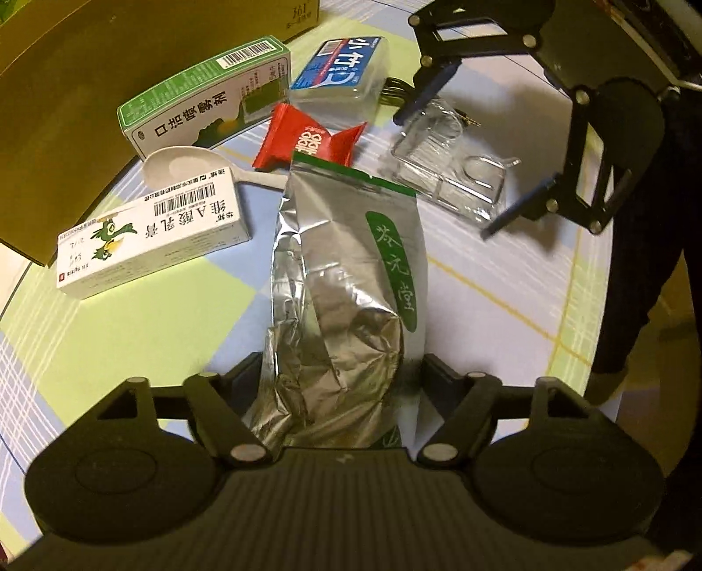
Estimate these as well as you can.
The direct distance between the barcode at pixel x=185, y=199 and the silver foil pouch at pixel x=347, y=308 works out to 11.5 centimetres.
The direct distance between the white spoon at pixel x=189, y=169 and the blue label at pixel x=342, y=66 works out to 12.5 centimetres.
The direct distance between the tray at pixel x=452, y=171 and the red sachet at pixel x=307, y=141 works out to 9.5 centimetres.
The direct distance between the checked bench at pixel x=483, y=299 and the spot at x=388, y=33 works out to 29.4 centimetres.
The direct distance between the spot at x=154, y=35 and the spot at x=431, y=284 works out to 23.7 centimetres.
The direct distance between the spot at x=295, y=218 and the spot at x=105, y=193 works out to 17.8 centimetres.
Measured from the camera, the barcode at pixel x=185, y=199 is 16.3 centimetres away.
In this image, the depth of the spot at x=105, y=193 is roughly 19.1 centimetres.
